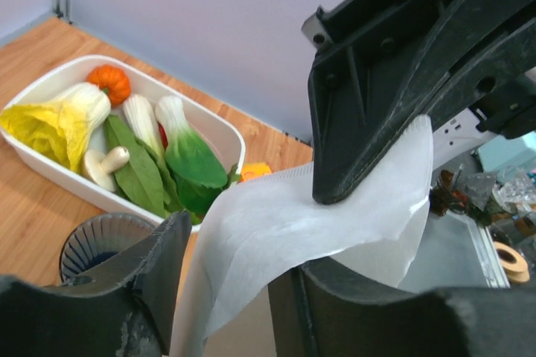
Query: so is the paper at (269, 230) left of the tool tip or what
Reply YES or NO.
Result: NO.
